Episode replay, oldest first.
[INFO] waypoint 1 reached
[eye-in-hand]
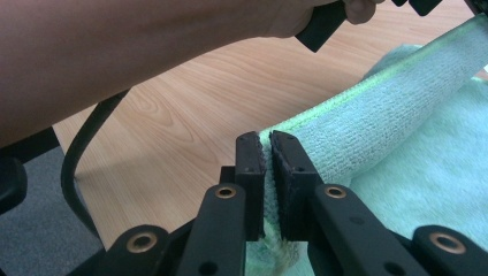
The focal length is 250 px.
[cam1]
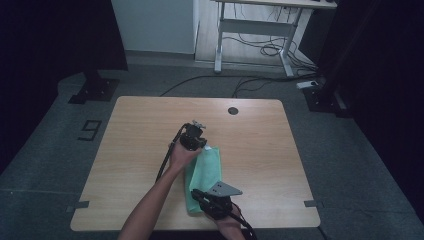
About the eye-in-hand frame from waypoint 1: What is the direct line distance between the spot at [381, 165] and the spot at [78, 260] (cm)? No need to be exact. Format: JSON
{"estimate_cm": 107}
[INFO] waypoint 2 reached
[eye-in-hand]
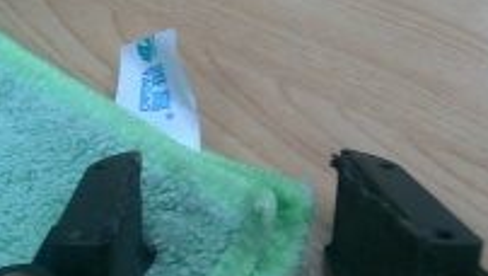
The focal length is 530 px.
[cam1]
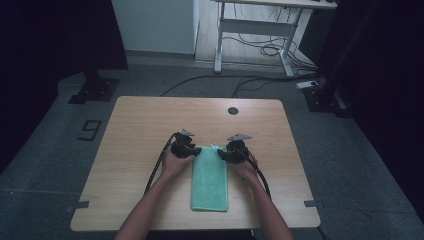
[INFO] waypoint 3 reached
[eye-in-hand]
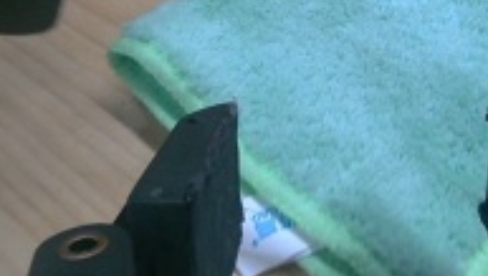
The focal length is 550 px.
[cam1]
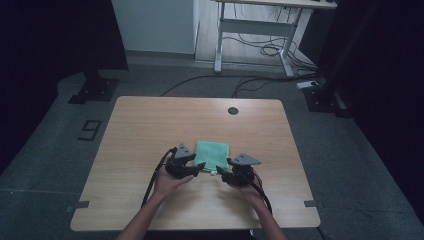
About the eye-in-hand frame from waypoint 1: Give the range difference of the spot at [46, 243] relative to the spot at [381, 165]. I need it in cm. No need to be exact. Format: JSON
{"estimate_cm": 78}
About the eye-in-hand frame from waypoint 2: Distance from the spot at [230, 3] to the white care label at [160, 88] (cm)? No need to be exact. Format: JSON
{"estimate_cm": 5}
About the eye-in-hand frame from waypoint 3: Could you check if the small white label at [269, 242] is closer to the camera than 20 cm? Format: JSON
{"estimate": true}
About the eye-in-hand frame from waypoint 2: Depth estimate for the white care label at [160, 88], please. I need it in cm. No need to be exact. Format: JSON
{"estimate_cm": 11}
